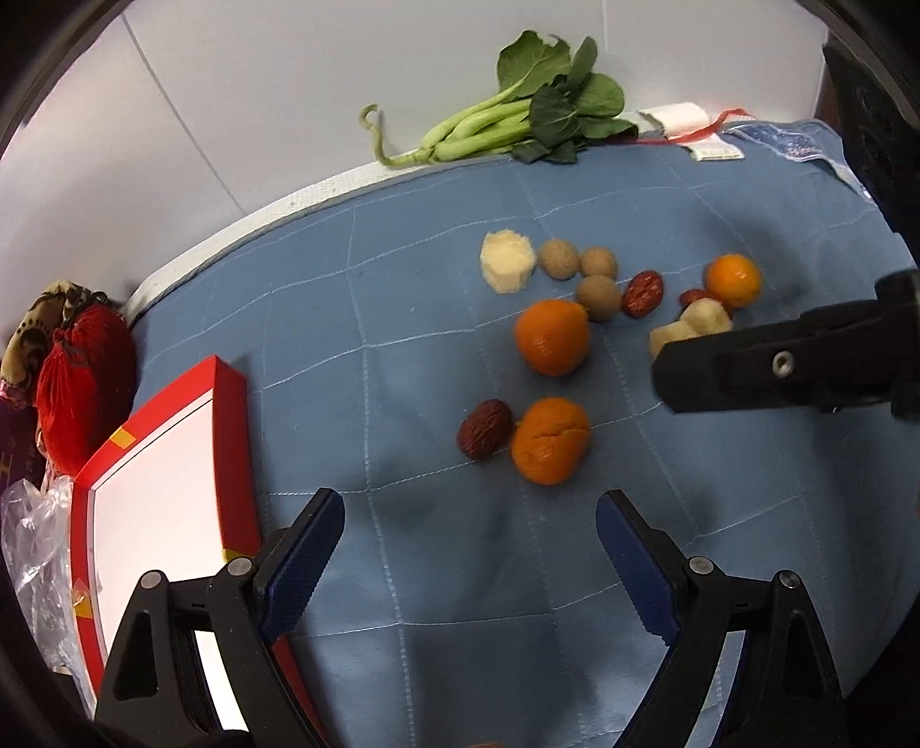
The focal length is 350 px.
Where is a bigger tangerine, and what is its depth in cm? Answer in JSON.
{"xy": [551, 331], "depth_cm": 14.3}
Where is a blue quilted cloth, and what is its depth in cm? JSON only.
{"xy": [471, 611], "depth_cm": 11.9}
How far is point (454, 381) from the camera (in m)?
0.164
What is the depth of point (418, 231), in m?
0.210
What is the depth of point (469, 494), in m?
0.142
